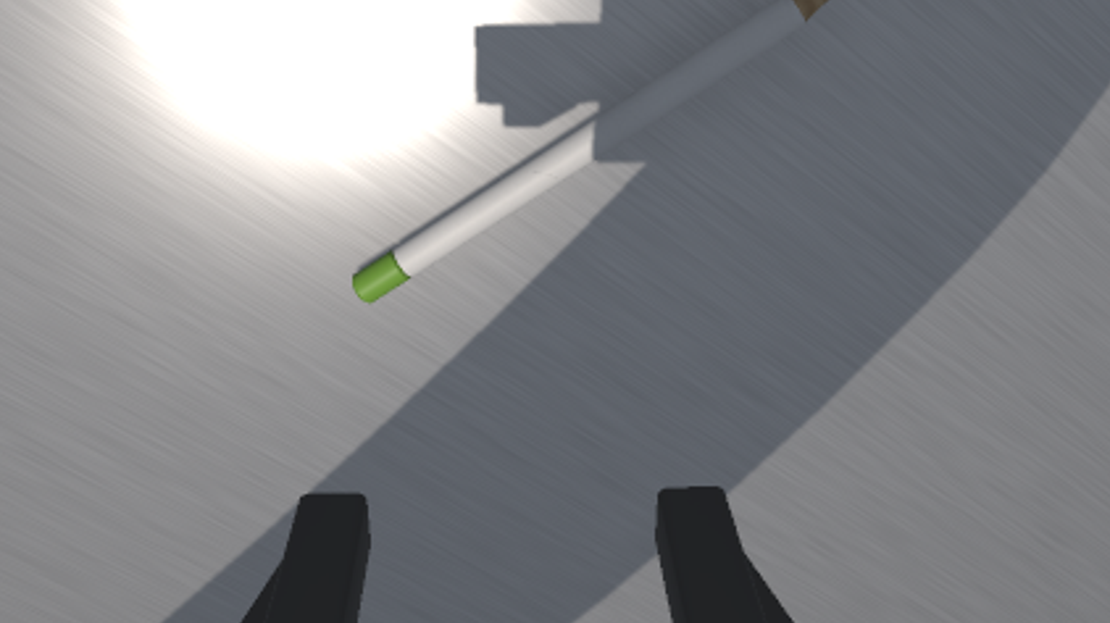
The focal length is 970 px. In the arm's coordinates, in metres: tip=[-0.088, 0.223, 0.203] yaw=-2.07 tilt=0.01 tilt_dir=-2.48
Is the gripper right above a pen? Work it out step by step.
Pen: pixel (595, 138)
Spot straight below the gripper: (502, 168)
Offset right in the picture ≈ 0.023 m
Offset up in the picture ≈ 0.010 m
Picture right, in the arm's axes = (cos(yaw), sin(yaw)) = (cos(-2.07), sin(-2.07)) = (-0.479, -0.878)
Picture up, in the arm's axes = (-sin(yaw), cos(yaw)) = (0.878, -0.479)
Move = offset right × picture right + offset up × picture up = 0.023 × (-0.479, -0.878) + 0.010 × (0.878, -0.479) = (-0.002, -0.025) m
Target = tip + move = (-0.088, 0.223) + (-0.002, -0.025) = (-0.090, 0.198) m
Distance to move = √((-0.002)² + (-0.025)²) = 0.025 m
Lined up (within 0.02 m)? 0.025 ≥ 0.02, so no
